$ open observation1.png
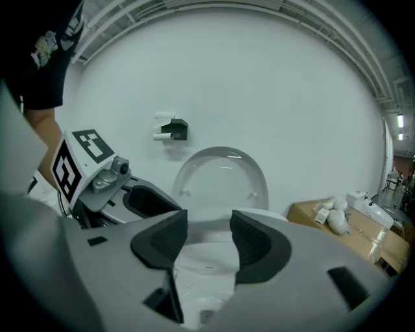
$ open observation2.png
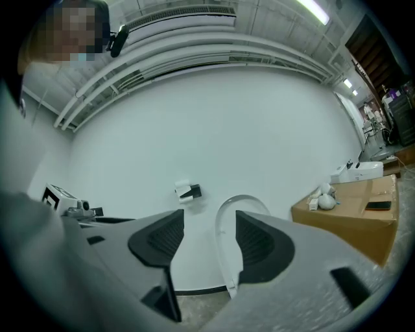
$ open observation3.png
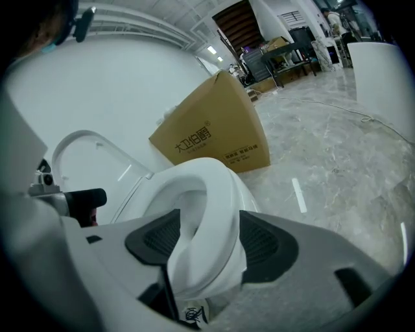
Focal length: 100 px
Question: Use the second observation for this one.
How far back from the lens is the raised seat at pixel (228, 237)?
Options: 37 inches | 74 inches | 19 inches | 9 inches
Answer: 19 inches

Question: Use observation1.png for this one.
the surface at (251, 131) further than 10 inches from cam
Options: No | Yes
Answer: Yes

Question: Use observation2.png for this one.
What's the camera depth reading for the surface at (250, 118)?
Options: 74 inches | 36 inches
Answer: 36 inches

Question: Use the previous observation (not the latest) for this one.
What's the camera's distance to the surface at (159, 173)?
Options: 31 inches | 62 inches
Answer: 31 inches

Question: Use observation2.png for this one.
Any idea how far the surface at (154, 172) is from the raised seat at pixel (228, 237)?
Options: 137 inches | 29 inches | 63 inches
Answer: 29 inches

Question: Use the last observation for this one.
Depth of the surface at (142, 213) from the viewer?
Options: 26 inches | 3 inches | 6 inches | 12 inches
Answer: 12 inches

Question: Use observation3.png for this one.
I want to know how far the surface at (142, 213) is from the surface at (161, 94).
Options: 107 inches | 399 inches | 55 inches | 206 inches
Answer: 55 inches

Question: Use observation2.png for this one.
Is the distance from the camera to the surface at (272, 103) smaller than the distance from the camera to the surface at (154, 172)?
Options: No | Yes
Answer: No

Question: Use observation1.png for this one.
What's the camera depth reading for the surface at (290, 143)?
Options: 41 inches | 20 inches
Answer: 20 inches

